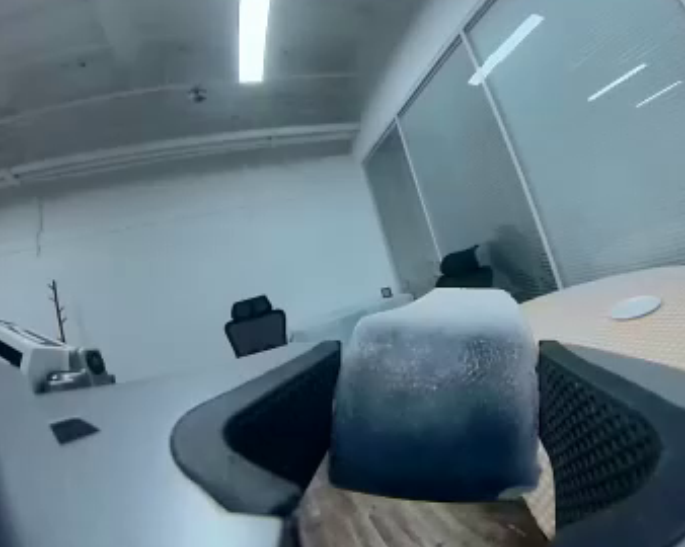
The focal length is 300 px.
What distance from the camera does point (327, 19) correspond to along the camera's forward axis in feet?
7.928

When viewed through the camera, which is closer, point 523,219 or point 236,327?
point 523,219

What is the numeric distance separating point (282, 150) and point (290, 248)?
1.139 metres

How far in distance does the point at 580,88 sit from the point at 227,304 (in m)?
3.386

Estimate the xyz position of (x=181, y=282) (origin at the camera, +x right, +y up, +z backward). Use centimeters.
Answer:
(-164.8, -14.0, -321.1)

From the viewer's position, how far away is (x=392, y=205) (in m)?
2.971

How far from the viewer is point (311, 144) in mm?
3488

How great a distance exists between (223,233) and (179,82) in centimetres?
172.9

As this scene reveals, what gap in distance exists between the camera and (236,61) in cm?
280.7

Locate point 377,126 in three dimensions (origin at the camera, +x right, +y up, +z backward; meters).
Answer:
(0.295, 1.416, -2.753)

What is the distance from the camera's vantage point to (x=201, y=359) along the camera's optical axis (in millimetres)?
3162

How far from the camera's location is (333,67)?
3.072 meters

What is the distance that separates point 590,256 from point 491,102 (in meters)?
1.026

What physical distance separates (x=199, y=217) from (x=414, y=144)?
2.373 m

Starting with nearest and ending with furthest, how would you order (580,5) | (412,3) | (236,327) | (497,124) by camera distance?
1. (580,5)
2. (497,124)
3. (412,3)
4. (236,327)

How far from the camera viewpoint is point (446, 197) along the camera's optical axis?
6.844 feet

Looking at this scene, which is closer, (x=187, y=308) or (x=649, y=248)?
(x=649, y=248)

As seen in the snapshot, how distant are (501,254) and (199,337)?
2.905 metres

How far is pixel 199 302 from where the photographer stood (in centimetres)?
321.6

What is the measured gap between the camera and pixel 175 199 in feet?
10.726

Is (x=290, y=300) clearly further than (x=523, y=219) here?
Yes

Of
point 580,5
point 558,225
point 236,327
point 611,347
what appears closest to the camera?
point 611,347

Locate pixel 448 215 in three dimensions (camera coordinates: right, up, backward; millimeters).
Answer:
(773, 411, -2136)
